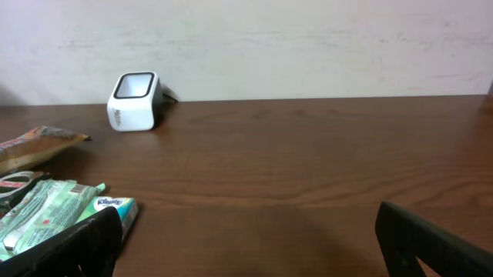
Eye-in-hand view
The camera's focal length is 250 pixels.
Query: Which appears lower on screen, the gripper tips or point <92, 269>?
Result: Point <92, 269>
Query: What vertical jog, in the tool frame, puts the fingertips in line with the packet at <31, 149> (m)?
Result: Down: 0.102 m
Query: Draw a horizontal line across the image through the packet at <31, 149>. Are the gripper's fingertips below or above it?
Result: Below
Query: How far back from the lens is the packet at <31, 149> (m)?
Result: 0.375 m
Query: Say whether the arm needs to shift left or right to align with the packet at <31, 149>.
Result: Left
